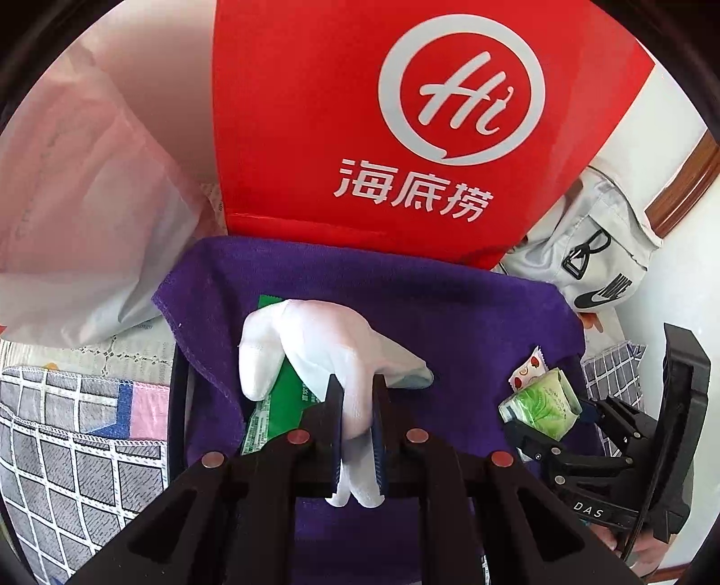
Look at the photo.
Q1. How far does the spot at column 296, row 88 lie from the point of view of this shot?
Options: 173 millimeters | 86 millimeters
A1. 86 millimeters

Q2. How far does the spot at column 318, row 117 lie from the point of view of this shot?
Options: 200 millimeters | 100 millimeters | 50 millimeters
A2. 100 millimeters

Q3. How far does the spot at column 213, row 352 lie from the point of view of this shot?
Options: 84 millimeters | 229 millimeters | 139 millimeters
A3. 139 millimeters

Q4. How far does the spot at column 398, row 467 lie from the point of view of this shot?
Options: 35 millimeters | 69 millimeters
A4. 69 millimeters

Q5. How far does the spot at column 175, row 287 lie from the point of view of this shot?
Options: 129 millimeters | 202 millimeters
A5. 129 millimeters

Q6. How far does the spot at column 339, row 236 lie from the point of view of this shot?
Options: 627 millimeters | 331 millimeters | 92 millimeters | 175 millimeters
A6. 175 millimeters

